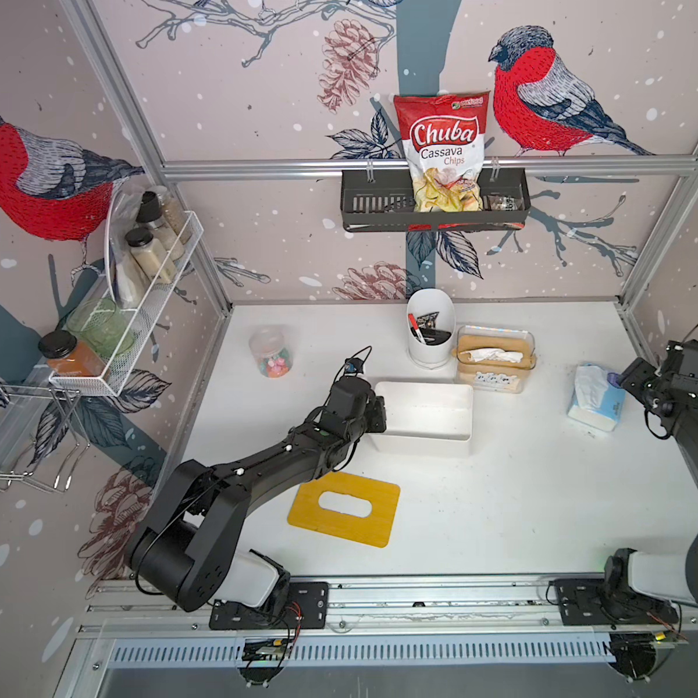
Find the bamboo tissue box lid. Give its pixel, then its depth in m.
(522, 344), 1.031 m
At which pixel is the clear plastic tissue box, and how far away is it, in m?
(487, 359), 0.949 m
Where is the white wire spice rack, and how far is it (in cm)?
(150, 239), 77.0 cm
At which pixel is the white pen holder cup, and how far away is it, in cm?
(430, 312), 105.1 cm
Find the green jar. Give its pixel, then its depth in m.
(104, 326), 0.688 m
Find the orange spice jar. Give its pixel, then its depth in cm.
(72, 358), 61.1 cm
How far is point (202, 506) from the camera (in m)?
0.49
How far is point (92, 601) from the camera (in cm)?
76.0
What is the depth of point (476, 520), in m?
0.85
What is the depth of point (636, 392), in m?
0.80
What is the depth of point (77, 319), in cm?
70.2
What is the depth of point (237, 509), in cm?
44.0
